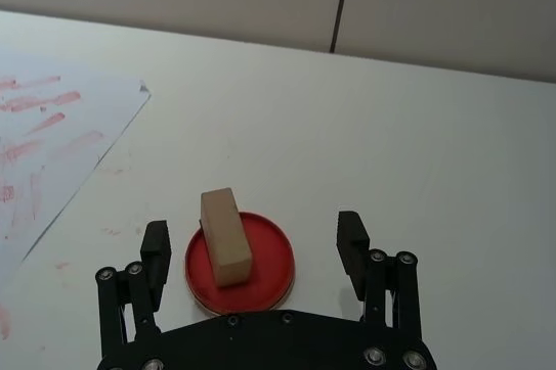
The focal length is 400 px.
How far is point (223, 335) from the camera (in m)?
0.108
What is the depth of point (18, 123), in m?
0.327
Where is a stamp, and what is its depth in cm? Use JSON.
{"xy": [224, 238], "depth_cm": 21.1}
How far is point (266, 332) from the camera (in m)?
0.108
